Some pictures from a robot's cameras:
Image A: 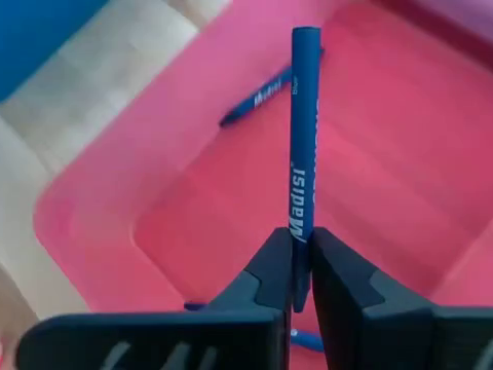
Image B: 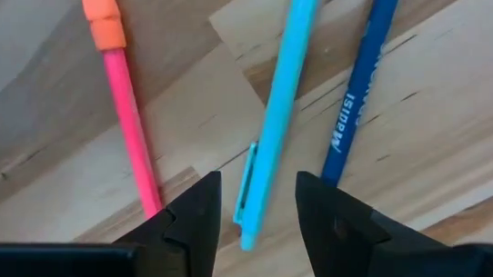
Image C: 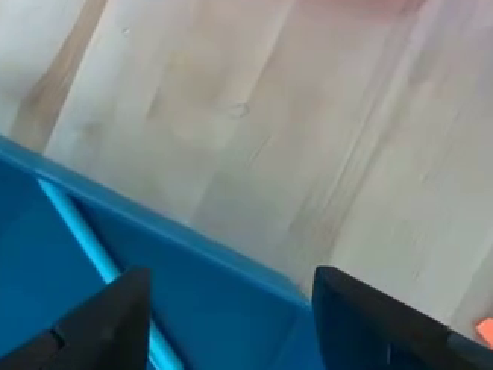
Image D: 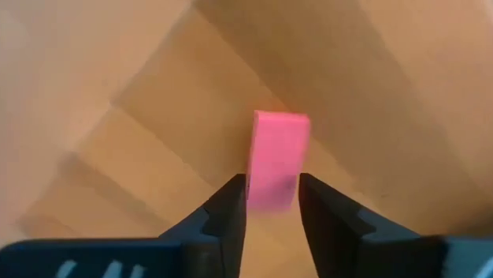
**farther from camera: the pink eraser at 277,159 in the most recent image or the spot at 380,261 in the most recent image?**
The pink eraser at 277,159 in the most recent image.

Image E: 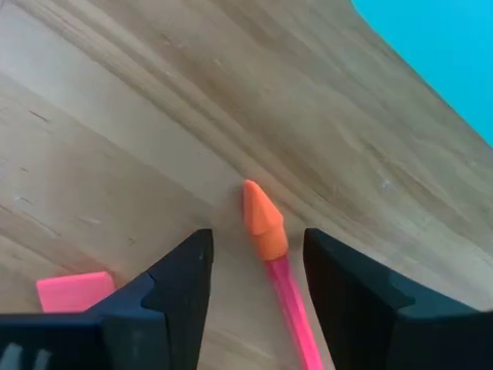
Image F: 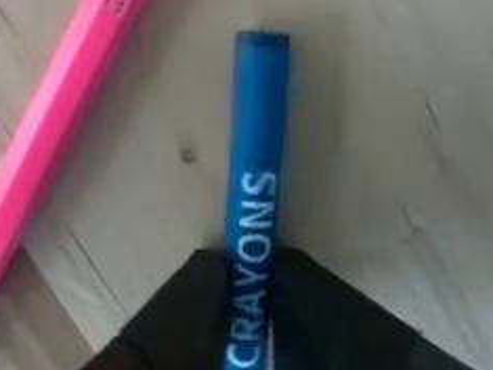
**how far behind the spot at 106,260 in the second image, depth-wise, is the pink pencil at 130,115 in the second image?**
Approx. 75 millimetres.

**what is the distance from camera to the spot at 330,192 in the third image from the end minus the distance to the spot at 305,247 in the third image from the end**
Approx. -57 millimetres.

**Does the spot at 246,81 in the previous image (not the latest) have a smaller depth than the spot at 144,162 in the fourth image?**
Yes.

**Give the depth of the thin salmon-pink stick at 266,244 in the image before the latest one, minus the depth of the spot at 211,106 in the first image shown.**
-116 millimetres.

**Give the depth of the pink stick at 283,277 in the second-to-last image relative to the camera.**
Approx. 114 millimetres.

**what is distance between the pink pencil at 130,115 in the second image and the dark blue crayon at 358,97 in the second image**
Approx. 85 millimetres.

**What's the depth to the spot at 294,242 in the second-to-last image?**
Approx. 113 millimetres.

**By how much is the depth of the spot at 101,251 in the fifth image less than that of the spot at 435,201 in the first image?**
93 millimetres.

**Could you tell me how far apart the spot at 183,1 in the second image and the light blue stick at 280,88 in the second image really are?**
Approx. 45 millimetres.

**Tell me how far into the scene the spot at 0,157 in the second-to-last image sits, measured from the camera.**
Approx. 92 millimetres.

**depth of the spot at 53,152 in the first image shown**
Approx. 280 millimetres.

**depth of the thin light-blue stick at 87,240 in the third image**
Approx. 248 millimetres.

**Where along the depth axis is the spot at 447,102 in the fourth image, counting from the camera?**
Approx. 106 millimetres.

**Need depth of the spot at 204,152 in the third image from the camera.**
Approx. 248 millimetres.

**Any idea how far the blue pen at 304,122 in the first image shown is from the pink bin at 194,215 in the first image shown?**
Approx. 158 millimetres.

